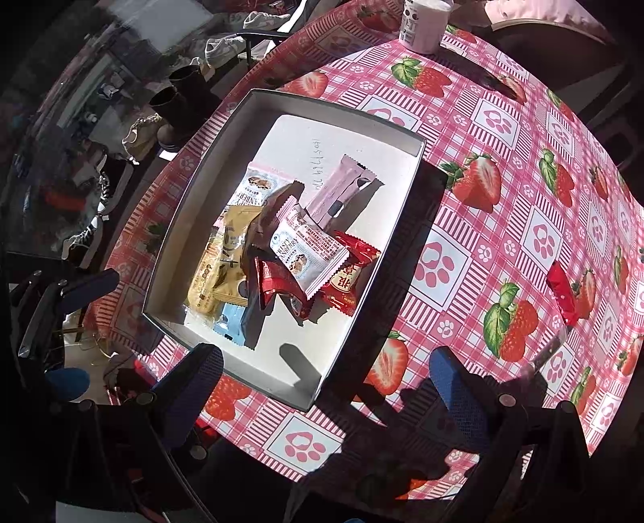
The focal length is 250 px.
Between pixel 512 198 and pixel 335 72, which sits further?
pixel 335 72

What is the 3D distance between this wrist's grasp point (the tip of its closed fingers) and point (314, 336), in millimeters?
95

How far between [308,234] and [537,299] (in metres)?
0.26

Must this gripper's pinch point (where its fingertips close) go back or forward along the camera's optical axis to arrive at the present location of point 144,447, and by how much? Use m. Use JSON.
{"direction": "back", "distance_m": 0.089}

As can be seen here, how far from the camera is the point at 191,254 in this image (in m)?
0.23

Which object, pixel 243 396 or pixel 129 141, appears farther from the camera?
pixel 129 141

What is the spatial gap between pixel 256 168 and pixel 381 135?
0.424ft

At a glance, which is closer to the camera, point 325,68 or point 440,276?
point 440,276

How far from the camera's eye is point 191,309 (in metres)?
0.22

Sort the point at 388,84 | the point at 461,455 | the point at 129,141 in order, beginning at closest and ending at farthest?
the point at 461,455 → the point at 388,84 → the point at 129,141

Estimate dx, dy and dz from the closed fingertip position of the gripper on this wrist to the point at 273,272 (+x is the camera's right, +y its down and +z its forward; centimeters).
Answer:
(-4.2, -3.7, 7.1)

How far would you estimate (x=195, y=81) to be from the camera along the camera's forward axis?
16.80 inches

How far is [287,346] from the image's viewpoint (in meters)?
0.22

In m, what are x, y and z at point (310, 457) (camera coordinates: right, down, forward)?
(-0.015, 0.196, 0.211)

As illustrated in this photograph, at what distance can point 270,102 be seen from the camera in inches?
8.77

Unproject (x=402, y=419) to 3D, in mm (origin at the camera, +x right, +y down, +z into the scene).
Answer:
(78, 147, 209)

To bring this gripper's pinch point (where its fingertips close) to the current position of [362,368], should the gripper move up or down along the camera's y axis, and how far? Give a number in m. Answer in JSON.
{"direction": "down", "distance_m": 0.052}

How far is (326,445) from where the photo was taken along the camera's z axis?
0.21 meters

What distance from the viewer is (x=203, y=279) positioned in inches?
8.58

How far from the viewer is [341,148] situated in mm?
228

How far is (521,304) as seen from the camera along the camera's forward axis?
0.675ft

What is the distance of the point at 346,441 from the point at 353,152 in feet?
0.96

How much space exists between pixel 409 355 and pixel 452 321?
0.05 meters

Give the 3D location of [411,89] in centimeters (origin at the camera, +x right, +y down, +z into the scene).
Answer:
(10.7, -22.5, 23.2)

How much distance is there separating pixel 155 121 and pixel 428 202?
893 mm

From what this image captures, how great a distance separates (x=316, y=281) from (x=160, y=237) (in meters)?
0.18

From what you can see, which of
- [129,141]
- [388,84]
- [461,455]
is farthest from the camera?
[129,141]
